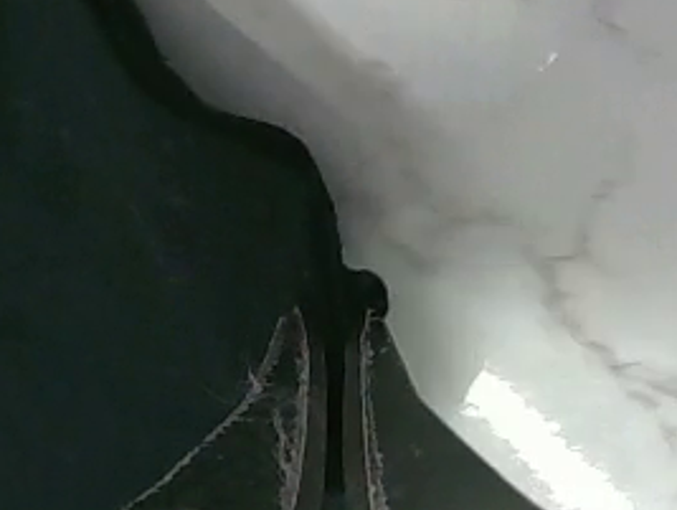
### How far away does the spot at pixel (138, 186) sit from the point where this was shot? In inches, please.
6.8 inches.

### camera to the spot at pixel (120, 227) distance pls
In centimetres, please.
18.1 centimetres.

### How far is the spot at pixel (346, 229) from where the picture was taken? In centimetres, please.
16.3 centimetres.

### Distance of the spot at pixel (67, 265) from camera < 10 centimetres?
No.

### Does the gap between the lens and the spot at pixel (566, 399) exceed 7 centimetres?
Yes.

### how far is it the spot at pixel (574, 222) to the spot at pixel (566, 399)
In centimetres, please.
3.2 centimetres.

